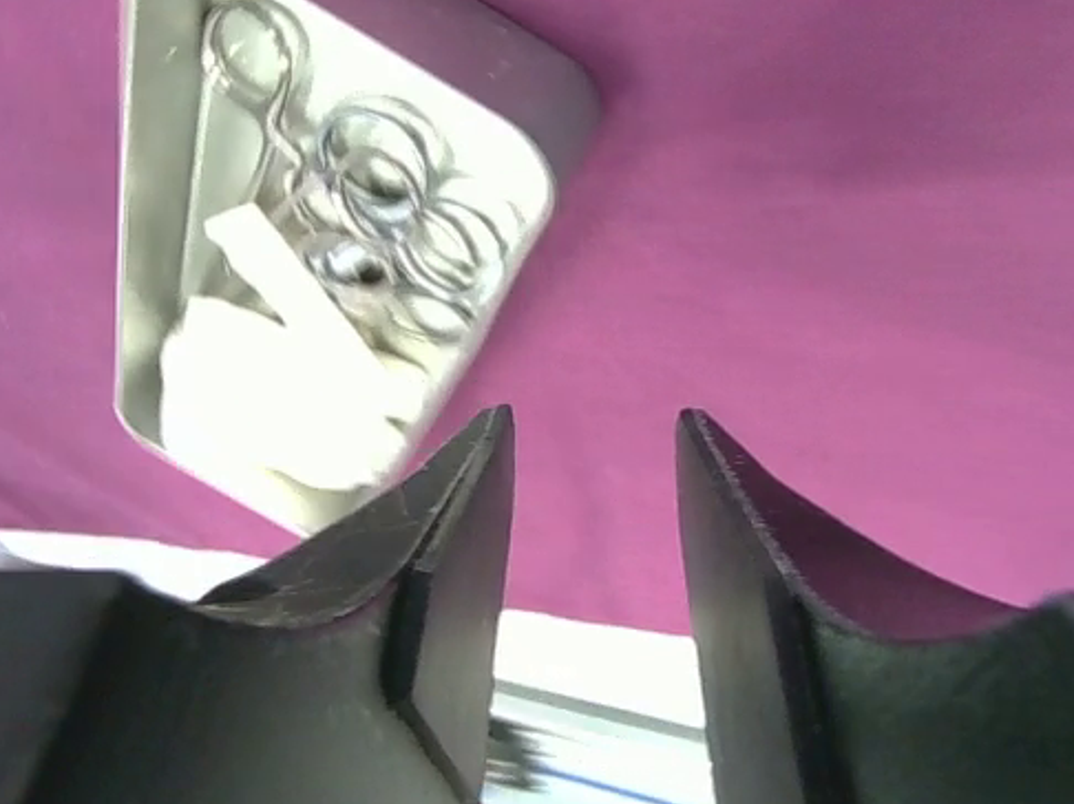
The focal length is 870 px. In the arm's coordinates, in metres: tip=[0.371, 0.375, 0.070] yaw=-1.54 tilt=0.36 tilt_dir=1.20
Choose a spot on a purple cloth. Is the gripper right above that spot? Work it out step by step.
Purple cloth: at (929, 202)
Spot straight below the gripper: (682, 241)
Error right in the picture ~ 0.047 m
Error up in the picture ~ 0.021 m
Picture right, in the arm's axes = (cos(yaw), sin(yaw)) = (cos(-1.54), sin(-1.54)) = (0.031, -1.000)
Picture up, in the arm's axes = (-sin(yaw), cos(yaw)) = (1.000, 0.031)
Move = error right * picture right + error up * picture up = 0.047 * (0.031, -1.000) + 0.021 * (1.000, 0.031) = (0.022, -0.046) m
Target = tip + move = (0.371, 0.375) + (0.022, -0.046) = (0.393, 0.329) m
Length of the move = sqrt(0.022**2 + (-0.046)**2) = 0.051 m
Lined up (within 0.02 m)? 0.051 >= 0.02, so no
